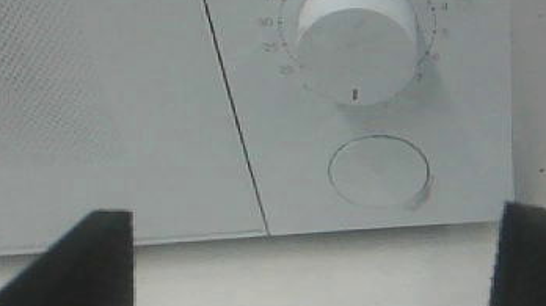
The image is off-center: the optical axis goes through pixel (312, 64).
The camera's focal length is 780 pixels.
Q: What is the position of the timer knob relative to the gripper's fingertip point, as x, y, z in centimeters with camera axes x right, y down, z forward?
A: (1.3, -3.8, 10.8)
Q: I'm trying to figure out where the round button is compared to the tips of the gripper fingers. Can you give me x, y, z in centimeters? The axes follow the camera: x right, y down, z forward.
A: (2.4, 1.0, 16.1)
